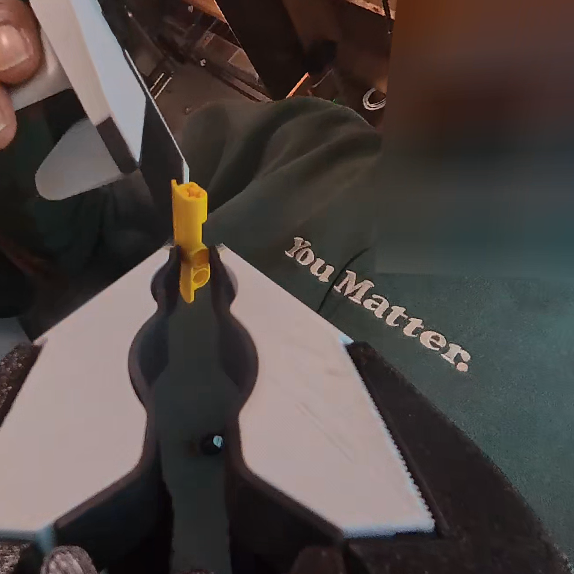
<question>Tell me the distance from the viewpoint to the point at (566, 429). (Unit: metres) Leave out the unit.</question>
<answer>0.256</answer>
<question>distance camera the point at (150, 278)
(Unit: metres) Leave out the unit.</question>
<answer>0.112</answer>
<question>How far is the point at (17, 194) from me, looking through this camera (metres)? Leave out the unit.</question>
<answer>0.313</answer>
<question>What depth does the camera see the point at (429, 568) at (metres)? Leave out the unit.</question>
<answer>0.063</answer>
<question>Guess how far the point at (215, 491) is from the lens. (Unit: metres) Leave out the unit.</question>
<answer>0.253</answer>
